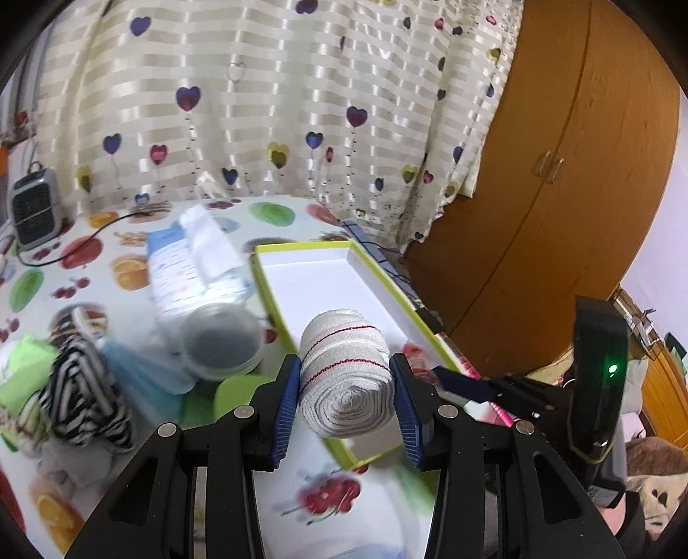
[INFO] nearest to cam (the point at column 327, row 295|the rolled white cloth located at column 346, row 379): the rolled white cloth located at column 346, row 379
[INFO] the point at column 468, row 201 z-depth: 0.889 meters
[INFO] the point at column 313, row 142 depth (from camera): 0.581 meters
